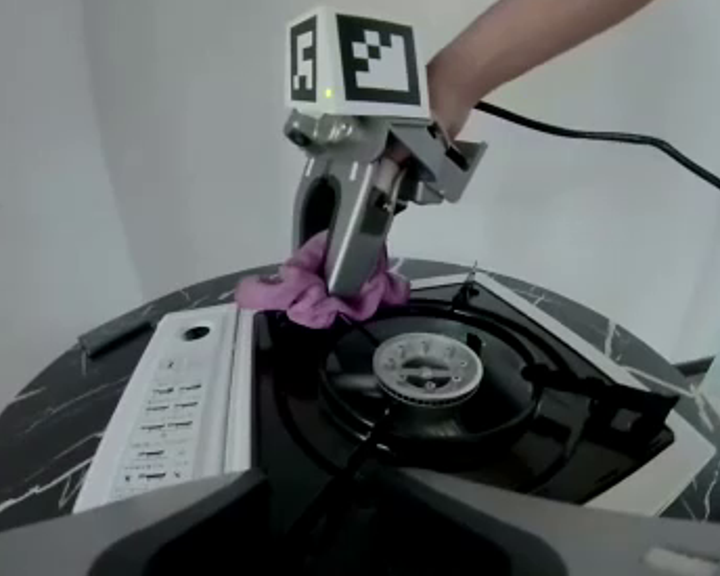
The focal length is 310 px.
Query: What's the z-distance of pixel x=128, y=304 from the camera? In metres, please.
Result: 0.822 metres.
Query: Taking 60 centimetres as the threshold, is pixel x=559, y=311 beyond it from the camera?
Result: No.
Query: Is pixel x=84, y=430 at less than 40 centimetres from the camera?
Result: Yes.
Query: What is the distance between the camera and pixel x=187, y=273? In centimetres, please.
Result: 88.5 centimetres.
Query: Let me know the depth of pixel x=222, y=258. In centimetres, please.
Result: 87.3 centimetres.
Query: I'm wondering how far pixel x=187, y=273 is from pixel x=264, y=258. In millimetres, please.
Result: 259 millimetres.
